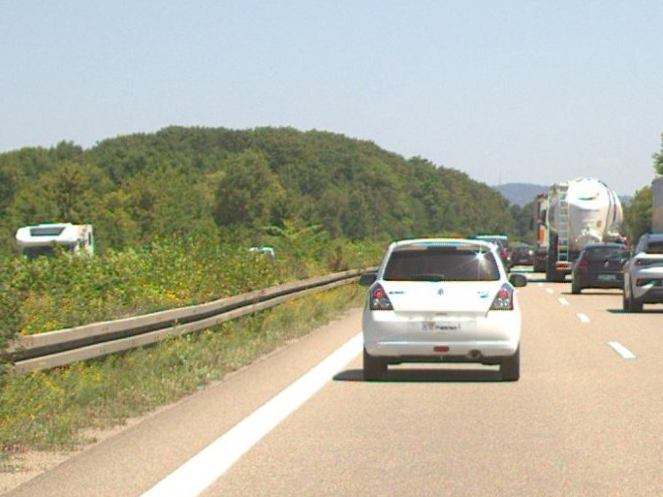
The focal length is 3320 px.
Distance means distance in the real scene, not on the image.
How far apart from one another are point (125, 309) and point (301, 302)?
19.4m

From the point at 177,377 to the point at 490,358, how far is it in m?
3.39

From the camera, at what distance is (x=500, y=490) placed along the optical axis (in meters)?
20.0

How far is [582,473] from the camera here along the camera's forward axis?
70.3ft

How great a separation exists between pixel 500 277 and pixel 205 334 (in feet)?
10.3

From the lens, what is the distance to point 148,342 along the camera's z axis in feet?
103

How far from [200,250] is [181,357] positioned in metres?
11.4

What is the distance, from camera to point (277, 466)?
2207 cm

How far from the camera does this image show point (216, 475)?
825 inches

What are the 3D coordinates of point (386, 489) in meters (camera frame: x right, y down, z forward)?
(0.33, 1.46, 20.22)

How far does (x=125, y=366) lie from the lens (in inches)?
1188

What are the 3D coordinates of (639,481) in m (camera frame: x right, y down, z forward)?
(1.94, 1.46, 20.89)

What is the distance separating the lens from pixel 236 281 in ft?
132

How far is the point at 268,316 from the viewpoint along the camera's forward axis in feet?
150

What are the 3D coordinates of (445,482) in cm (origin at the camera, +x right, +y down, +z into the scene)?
(69, 143, 2035)

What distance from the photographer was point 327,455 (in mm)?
23163

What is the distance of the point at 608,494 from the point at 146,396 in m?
10.4
